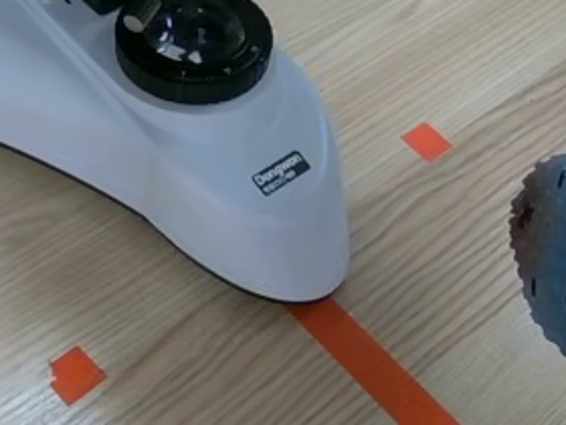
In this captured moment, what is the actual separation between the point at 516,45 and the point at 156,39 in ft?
0.821

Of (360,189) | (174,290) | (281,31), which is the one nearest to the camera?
(174,290)

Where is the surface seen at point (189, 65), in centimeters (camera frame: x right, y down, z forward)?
(-3.7, -5.7, 30.5)

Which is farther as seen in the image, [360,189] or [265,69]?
[360,189]

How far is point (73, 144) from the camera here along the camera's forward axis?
1.090 feet

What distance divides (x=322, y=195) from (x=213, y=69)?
66mm

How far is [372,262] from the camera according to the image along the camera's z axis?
0.371 m

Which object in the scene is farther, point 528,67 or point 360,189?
point 528,67

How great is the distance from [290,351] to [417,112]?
0.160m

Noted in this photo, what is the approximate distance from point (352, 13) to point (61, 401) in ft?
0.933

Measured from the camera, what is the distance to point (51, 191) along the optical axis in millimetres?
365

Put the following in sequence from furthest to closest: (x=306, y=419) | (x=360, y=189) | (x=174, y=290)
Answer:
(x=360, y=189) → (x=174, y=290) → (x=306, y=419)

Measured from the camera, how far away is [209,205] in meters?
0.311

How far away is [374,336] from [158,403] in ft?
0.317

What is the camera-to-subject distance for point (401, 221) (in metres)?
0.388

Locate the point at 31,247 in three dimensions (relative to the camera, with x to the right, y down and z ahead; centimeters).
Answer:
(-11.3, 1.6, 34.5)

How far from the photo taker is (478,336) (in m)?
0.357

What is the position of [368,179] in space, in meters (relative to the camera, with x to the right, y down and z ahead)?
(0.040, -0.016, 0.400)

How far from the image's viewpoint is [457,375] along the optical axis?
1.128 feet

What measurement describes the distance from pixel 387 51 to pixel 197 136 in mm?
184

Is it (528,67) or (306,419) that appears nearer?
(306,419)

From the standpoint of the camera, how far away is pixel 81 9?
320 millimetres

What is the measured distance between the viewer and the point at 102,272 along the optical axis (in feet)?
1.129
